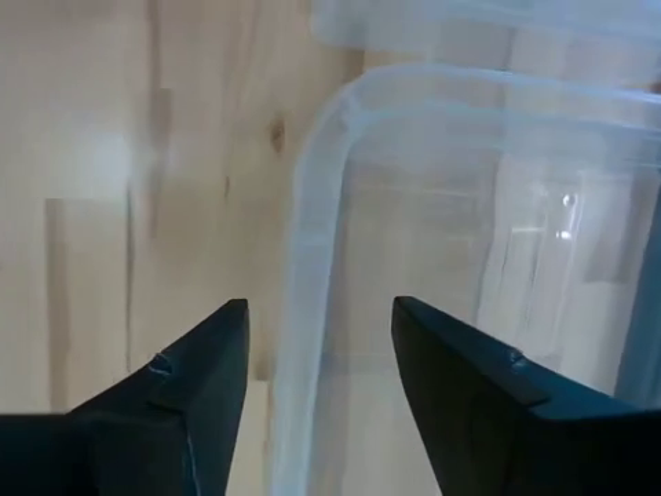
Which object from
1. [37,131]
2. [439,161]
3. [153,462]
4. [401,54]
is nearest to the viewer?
[153,462]

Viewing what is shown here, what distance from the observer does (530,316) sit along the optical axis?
1.095 feet

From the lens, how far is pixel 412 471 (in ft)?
1.090

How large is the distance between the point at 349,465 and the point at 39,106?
0.297 m

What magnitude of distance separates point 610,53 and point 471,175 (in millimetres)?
124

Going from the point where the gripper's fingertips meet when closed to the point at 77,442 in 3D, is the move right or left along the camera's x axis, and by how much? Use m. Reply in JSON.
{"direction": "left", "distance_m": 0.021}

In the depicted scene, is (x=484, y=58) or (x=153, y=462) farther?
(x=484, y=58)

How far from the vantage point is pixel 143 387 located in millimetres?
63

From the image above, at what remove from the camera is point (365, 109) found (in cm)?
27.3

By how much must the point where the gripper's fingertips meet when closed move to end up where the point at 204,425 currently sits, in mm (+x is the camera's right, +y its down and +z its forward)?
(-19, 9, -44)

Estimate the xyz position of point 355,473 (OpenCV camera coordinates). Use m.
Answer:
(0.017, 0.159, 0.320)

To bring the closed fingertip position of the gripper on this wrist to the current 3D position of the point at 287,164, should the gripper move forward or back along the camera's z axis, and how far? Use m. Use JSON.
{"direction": "forward", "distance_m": 0.156}

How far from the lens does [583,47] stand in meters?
0.304

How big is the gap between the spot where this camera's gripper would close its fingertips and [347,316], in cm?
18.8

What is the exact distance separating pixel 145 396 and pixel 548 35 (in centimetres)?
32.7

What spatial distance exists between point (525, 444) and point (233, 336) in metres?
0.050

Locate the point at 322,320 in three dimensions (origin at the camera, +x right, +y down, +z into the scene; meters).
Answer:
(-0.006, 0.047, 0.291)

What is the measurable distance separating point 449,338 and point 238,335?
0.136 ft

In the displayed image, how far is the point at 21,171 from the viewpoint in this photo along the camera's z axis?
0.745 feet

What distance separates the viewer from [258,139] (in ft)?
0.848

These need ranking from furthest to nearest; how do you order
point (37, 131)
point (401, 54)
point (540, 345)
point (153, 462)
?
point (540, 345) → point (401, 54) → point (37, 131) → point (153, 462)

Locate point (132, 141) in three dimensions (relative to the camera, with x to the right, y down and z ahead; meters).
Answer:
(-0.110, -0.059, 0.240)

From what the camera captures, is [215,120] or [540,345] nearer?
[215,120]

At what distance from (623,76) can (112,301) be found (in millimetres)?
360

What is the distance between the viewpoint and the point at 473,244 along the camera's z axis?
310 millimetres

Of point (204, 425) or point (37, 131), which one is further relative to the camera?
point (37, 131)

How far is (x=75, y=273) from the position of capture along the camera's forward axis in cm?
24.4
